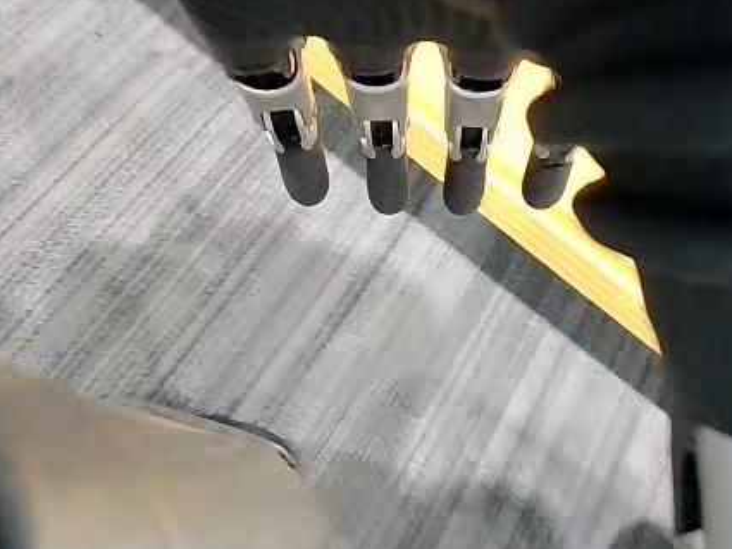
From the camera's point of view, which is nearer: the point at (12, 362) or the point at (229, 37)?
the point at (229, 37)
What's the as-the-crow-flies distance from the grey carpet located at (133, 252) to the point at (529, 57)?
51.4 centimeters
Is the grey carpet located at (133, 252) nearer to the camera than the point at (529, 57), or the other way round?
the point at (529, 57)
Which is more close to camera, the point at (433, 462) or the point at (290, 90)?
the point at (290, 90)
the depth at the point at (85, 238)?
52.1 centimeters
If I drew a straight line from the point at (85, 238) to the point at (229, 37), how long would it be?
47.9 centimeters
